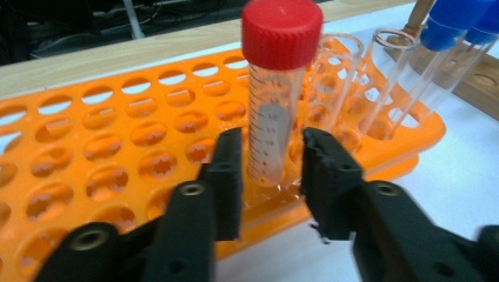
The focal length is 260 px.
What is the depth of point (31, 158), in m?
0.12
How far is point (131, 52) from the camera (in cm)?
31.0
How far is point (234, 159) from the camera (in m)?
0.08
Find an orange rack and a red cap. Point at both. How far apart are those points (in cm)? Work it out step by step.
Orange rack: at (108, 138), depth ≈ 13.2 cm
Red cap: at (281, 21), depth ≈ 5.3 cm
Gap across the image ≈ 8.3 cm
Depth gap = 13.2 - 5.3 = 7.9 cm
Distance = √(gap across the image² + depth gap²) = √(8.3² + 7.9²) = 11.5 cm
